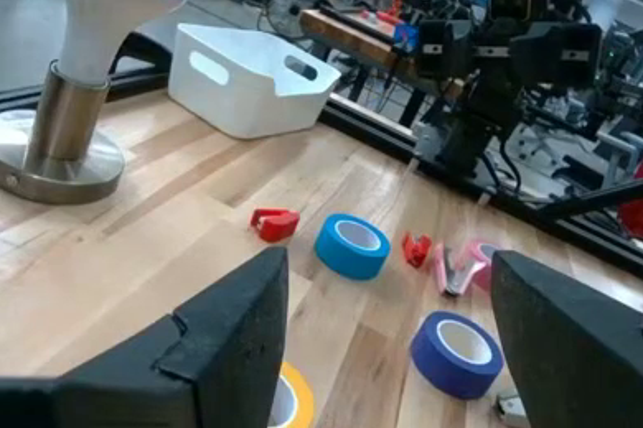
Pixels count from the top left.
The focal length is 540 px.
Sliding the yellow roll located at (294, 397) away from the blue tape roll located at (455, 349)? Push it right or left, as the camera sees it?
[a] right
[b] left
[b]

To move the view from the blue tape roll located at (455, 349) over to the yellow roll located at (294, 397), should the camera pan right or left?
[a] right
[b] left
[b]

